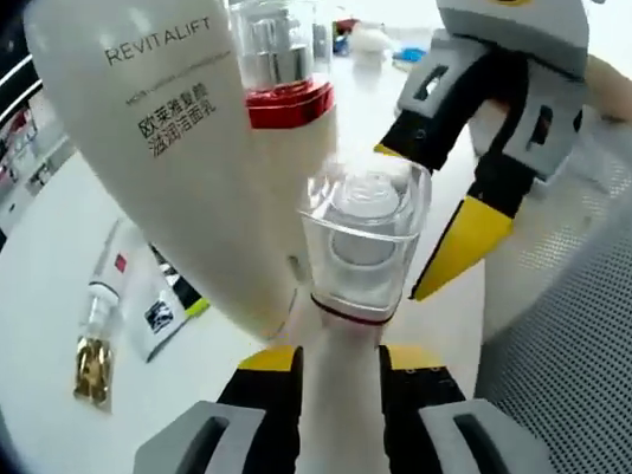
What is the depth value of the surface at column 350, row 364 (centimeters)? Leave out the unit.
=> 13.5
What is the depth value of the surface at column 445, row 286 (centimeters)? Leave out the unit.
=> 16.0
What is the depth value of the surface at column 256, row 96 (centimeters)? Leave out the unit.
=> 7.5
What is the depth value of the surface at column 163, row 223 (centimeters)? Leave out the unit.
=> 5.1
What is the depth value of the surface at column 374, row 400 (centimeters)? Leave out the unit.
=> 11.9
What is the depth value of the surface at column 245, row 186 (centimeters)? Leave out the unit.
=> 7.1
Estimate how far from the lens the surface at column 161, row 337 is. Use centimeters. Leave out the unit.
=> 14.9
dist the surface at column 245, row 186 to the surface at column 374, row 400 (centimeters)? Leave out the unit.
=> 13.0
